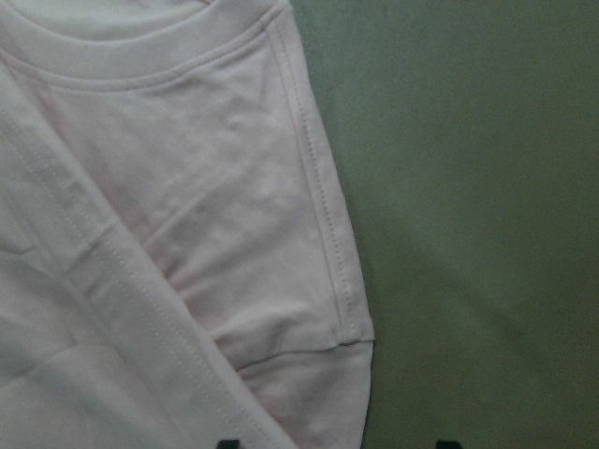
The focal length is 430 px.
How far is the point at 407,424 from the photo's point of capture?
0.160 metres

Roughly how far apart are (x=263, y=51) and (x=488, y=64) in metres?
0.088

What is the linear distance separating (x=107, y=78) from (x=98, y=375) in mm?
116

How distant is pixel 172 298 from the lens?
0.161 metres

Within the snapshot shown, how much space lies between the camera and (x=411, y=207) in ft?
0.543

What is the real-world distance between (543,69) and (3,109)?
0.697 feet

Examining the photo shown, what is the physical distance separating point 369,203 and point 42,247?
12.6 cm

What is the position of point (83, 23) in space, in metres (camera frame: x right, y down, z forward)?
(-0.088, -0.081, 0.175)

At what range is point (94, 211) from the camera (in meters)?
0.164

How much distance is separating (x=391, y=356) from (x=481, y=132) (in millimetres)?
92

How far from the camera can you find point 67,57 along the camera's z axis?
0.174 meters

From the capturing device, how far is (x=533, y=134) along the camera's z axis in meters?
0.167

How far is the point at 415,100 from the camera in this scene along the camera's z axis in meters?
0.169

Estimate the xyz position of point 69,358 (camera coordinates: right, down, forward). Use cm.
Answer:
(-8.7, 5.1, 16.2)

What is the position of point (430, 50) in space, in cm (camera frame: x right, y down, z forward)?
(5.1, -6.8, 17.0)

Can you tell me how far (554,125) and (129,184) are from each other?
0.546ft

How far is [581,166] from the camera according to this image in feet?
0.542

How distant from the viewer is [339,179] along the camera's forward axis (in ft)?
0.548
